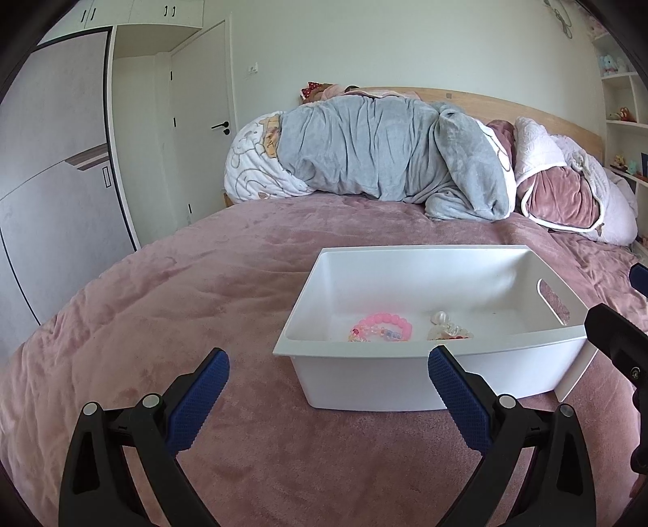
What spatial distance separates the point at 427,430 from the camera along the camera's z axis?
181mm

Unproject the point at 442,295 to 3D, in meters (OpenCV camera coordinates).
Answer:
(0.154, 0.021, 0.306)

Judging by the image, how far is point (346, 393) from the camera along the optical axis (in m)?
0.20

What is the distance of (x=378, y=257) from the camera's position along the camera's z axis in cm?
29.8

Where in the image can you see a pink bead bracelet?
[383,326]

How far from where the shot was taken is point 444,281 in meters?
0.30

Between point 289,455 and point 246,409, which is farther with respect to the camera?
point 246,409

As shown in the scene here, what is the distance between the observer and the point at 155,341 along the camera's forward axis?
0.29 metres

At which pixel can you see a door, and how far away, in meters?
[203,133], 1.698 meters

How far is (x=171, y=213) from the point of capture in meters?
2.11

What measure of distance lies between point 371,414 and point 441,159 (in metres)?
0.71

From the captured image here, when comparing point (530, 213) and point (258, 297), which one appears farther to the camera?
point (530, 213)

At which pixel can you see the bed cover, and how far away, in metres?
(182, 308), 0.359 metres

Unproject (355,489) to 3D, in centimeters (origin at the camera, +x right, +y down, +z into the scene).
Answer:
(2.3, 16.9, 14.7)

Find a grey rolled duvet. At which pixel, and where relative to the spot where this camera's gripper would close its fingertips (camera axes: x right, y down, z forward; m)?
(385,158), offset (0.199, -0.445, 0.624)

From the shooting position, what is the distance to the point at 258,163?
81.9cm

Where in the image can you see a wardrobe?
(53, 182)

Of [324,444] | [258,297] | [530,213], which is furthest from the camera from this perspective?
[530,213]

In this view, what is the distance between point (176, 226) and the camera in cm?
221.7

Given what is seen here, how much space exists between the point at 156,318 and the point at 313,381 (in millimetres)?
305

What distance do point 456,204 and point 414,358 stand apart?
0.62 meters

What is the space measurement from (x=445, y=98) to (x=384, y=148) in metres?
0.68

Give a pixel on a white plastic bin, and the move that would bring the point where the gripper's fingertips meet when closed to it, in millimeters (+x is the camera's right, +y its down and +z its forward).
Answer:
(409, 385), offset (65, 48, 45)
